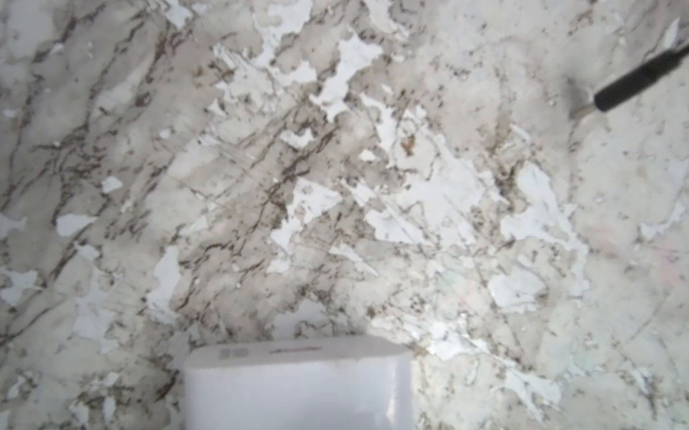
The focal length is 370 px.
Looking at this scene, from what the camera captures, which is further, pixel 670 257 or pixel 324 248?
pixel 670 257

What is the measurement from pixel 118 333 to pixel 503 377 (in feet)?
0.369

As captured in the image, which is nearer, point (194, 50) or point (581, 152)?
point (194, 50)

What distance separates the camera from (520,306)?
0.408ft

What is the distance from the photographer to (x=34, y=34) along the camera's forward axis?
0.094 metres

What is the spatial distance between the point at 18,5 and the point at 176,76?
0.045 m

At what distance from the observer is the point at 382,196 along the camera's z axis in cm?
11.6

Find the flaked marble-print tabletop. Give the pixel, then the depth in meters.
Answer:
(328, 76), 0.117 meters

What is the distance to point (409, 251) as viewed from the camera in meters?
0.116

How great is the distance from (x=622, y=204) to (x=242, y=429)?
139 mm

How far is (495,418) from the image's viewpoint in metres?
0.117

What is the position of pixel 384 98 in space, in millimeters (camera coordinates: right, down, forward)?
(11, -33, 121)

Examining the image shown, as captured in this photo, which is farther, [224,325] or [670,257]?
[670,257]

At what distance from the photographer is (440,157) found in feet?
0.406

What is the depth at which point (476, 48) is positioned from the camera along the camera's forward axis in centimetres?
13.2

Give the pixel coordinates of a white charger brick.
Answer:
(296, 382)

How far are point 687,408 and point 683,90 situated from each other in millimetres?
102

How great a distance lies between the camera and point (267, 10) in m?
0.114

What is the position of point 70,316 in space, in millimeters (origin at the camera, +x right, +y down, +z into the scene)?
(-71, 25, 87)
